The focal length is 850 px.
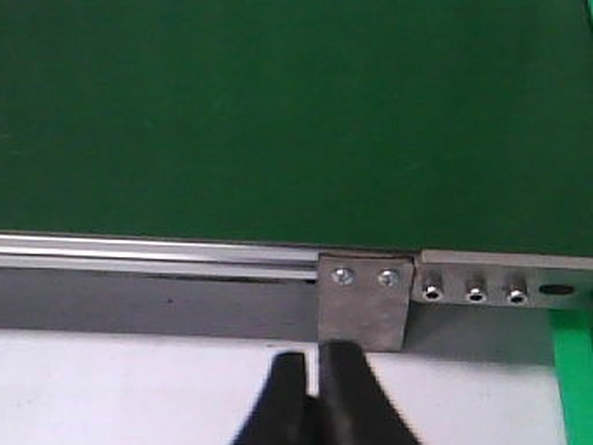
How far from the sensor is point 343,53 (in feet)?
1.120

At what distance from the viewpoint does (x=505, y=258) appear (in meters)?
0.286

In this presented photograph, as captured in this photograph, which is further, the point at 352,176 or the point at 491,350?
the point at 491,350

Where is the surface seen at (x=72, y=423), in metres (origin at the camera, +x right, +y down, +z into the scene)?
(-0.084, 0.075, 0.329)

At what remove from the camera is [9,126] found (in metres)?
0.319

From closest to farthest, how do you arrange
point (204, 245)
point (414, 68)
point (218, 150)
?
point (204, 245) → point (218, 150) → point (414, 68)

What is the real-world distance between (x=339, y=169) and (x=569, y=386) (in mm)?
112

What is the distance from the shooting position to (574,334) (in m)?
0.314

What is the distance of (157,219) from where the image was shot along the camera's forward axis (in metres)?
0.297

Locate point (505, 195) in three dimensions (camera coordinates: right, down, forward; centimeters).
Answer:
(7.4, -1.0, 30.2)

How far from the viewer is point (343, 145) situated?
31.5 centimetres

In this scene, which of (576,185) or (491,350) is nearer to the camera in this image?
(576,185)

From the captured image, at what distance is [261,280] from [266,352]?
0.171ft

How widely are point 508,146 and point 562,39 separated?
0.209ft

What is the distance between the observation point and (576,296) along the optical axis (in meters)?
0.294

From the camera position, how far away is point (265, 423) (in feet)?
0.301

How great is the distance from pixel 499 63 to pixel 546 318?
10.5cm

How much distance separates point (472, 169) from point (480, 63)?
54mm

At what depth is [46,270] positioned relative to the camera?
0.995 feet

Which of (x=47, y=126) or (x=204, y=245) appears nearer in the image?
(x=204, y=245)

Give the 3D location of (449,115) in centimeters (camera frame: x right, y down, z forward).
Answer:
(5.8, -4.1, 32.3)

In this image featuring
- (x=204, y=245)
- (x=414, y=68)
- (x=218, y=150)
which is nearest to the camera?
(x=204, y=245)

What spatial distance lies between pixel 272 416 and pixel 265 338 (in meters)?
0.254
